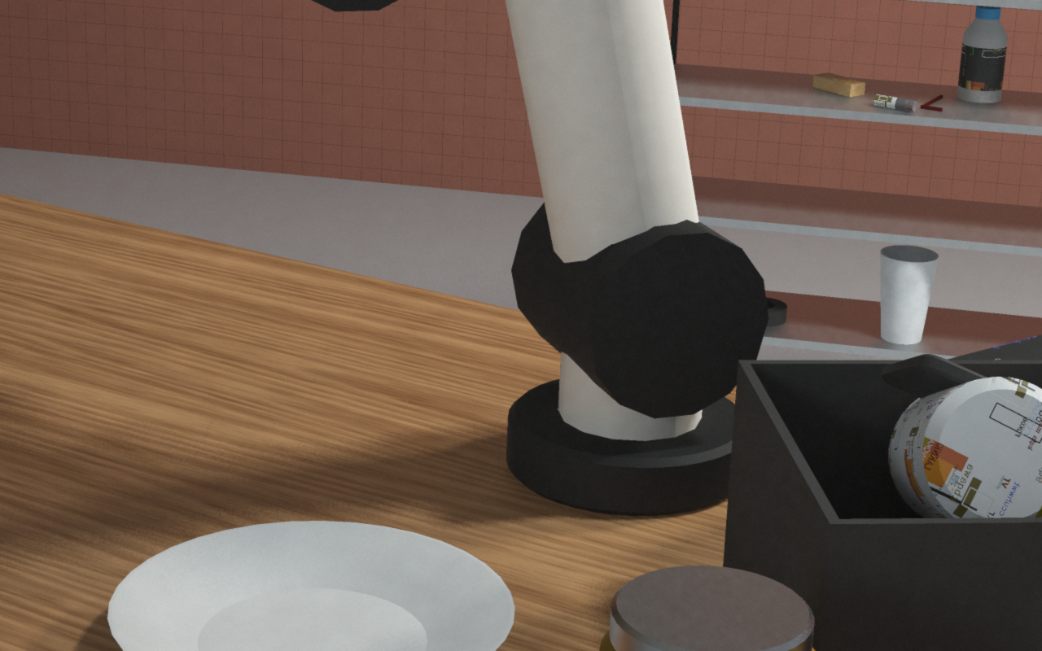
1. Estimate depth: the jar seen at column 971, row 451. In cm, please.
99 cm
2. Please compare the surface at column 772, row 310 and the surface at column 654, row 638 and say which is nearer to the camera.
The surface at column 654, row 638
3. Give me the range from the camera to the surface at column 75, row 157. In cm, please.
454 cm
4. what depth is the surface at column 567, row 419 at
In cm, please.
123 cm
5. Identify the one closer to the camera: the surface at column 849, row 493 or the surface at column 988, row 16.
The surface at column 849, row 493
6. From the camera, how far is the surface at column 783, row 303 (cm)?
276 cm
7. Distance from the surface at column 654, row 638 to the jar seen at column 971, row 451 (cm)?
27 cm
